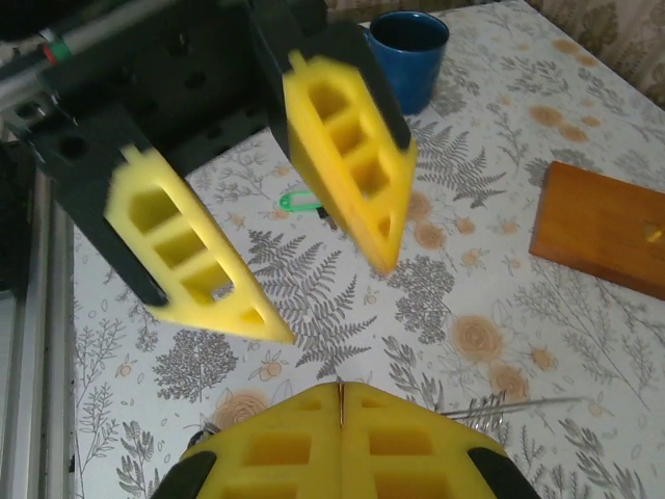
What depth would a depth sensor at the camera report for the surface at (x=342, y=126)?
10.9 cm
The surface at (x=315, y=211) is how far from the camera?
40.4 cm
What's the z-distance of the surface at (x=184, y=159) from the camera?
14.2 cm
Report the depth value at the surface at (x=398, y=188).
11.4 cm
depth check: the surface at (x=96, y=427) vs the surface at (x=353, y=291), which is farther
The surface at (x=353, y=291)
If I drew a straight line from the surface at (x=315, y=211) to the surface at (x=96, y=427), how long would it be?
25.3 cm
